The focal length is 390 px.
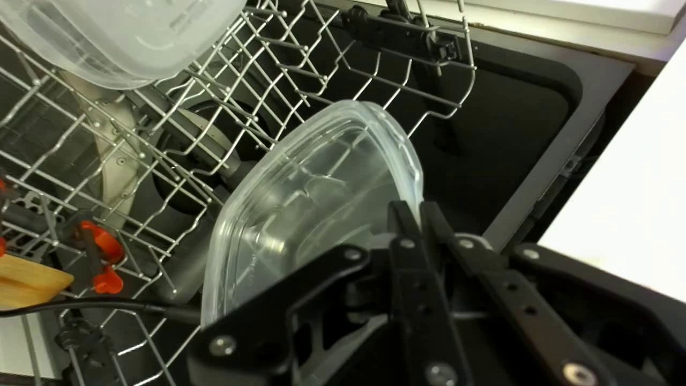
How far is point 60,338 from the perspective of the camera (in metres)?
0.39

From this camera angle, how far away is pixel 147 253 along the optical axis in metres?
0.45

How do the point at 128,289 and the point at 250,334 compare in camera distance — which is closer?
the point at 250,334

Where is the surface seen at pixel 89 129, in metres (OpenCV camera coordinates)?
(-0.250, -0.062, 0.384)

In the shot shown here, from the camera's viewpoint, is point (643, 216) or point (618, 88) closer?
point (643, 216)

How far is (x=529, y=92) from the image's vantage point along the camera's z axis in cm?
40.8

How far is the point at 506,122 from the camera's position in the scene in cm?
40.8

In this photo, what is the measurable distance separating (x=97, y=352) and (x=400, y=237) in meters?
0.41

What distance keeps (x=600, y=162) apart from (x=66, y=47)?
376 millimetres

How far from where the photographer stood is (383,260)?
125 millimetres

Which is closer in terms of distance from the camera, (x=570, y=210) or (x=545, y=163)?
(x=570, y=210)

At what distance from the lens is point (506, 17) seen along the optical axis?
1.420 ft

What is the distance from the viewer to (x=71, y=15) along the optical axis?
247mm

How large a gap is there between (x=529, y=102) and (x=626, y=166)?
156 millimetres

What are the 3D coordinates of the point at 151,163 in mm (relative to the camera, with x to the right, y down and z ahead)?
(-215, -33, 437)

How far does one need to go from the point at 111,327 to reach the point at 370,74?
16.72 inches

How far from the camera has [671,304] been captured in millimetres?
97

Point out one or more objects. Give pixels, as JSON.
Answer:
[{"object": "bowl", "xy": [327, 187]}]
